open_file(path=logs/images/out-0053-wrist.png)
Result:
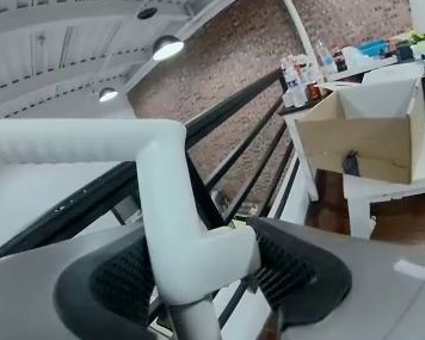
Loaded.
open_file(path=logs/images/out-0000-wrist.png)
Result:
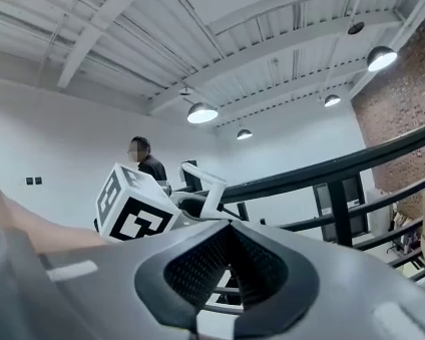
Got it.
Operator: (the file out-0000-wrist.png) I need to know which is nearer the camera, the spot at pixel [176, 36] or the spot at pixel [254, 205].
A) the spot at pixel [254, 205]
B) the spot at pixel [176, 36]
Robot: B
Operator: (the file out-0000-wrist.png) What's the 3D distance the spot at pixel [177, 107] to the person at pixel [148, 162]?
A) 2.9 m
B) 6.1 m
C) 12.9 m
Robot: A
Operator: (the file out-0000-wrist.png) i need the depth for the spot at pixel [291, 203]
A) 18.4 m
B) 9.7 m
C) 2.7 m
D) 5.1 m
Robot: D
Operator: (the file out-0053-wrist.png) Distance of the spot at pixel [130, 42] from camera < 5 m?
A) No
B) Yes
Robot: B
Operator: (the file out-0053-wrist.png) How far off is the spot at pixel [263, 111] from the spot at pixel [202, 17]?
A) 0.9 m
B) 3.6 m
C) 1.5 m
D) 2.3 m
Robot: D
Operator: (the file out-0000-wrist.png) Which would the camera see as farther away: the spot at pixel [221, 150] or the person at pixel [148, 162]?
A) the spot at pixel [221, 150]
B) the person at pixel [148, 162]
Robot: A
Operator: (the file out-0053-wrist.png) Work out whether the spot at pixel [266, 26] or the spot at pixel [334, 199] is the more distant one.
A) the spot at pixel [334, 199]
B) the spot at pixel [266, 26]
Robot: B
